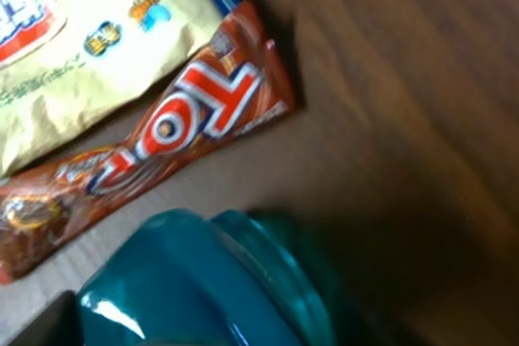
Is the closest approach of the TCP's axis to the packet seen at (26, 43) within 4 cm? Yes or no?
No.

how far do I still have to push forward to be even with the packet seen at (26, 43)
About 14.5 cm.

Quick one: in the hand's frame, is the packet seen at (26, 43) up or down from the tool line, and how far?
Up 3.0 cm.

